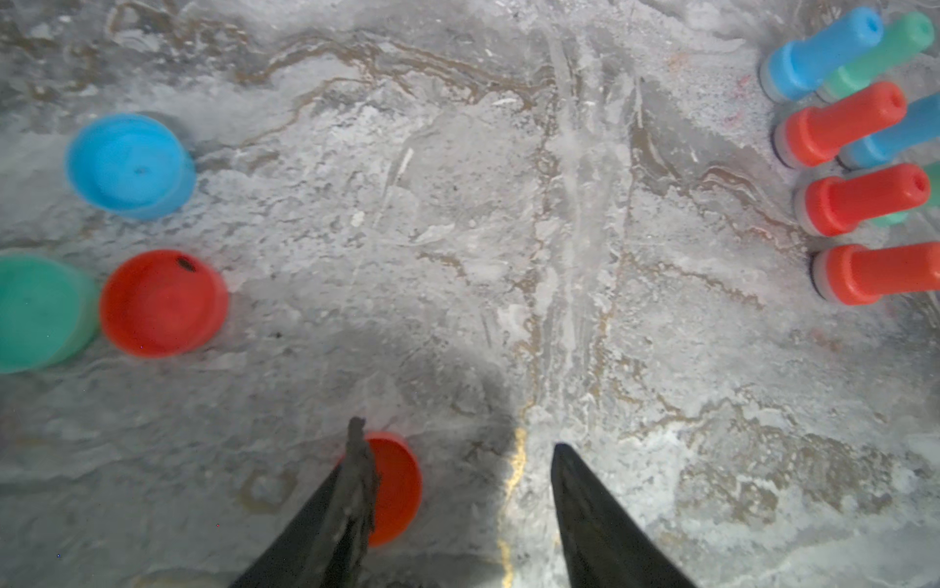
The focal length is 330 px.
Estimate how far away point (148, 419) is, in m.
0.086
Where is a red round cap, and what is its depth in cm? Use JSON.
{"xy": [164, 295], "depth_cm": 8.8}
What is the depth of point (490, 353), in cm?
11.1
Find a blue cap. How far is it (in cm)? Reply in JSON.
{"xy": [129, 162], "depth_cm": 9.0}
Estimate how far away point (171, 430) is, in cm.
8.7
